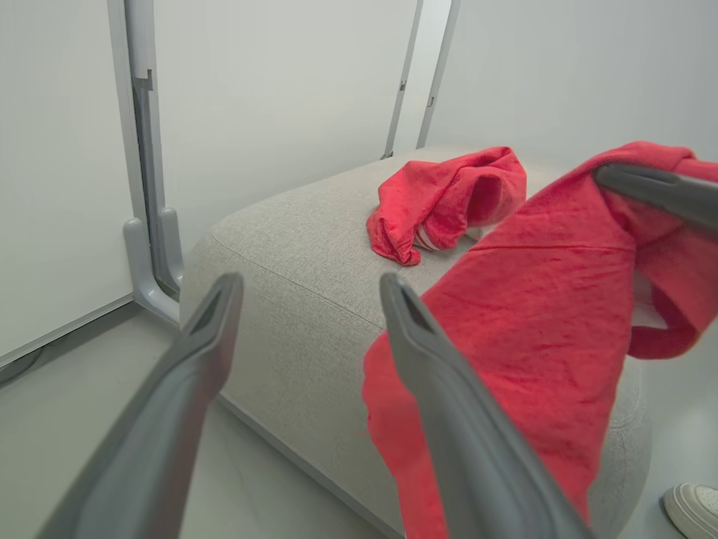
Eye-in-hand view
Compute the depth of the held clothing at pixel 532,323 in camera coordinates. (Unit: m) About 0.174 metres
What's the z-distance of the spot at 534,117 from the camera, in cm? About 121.0 centimetres
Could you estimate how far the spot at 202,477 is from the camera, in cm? About 51.9 centimetres
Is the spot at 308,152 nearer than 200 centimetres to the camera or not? Yes
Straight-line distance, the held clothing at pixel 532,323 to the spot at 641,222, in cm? About 6.2 centimetres
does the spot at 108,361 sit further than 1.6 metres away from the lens No
